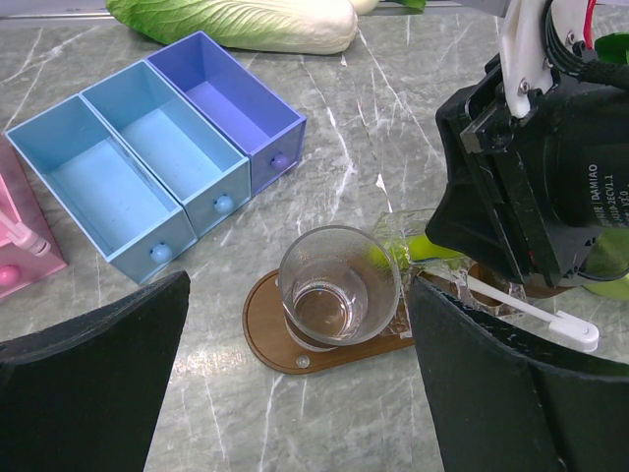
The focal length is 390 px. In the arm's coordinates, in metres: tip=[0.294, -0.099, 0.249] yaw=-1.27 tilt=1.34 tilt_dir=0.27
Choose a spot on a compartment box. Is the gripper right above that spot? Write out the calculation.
Compartment box: at (262, 127)
Going straight down, the gripper lands at: (275, 363)
Gap right in the picture ≈ -0.032 m
Gap up in the picture ≈ 0.269 m
Picture right, in the arm's axes = (cos(yaw), sin(yaw)) = (cos(-1.27), sin(-1.27)) = (0.296, -0.955)
Picture up, in the arm's axes = (-sin(yaw), cos(yaw)) = (0.955, 0.296)
Move = gap right × picture right + gap up × picture up = -0.032 × (0.296, -0.955) + 0.269 × (0.955, 0.296) = (0.247, 0.110) m
Target = tip + move = (0.294, -0.099) + (0.247, 0.110) = (0.541, 0.011) m
Length of the move = √(0.247² + 0.110²) = 0.270 m
Lined up (within 0.02 m)? 0.270 ≥ 0.02, so no
